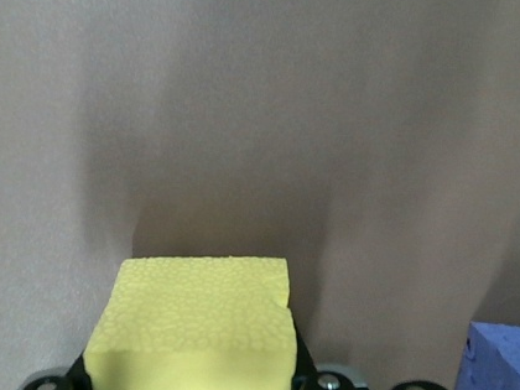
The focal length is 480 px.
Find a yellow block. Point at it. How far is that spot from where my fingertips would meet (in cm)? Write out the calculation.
Where the fingertips would meet: at (200, 336), depth ≈ 16.4 cm
Yellow block: at (188, 357), depth ≈ 11.8 cm
Forward = object depth - fingertip depth = 11.8 - 16.4 = -4.6 cm
Right of the fingertips ≈ 0.0 cm
Down from the fingertips ≈ -1.2 cm
Distance = √(forward² + right² + down²) = √((-4.6)² + 0.0² + (-1.2)²) = 4.8 cm
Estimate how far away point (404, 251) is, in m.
0.193
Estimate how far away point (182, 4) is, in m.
0.169
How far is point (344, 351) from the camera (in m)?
0.198
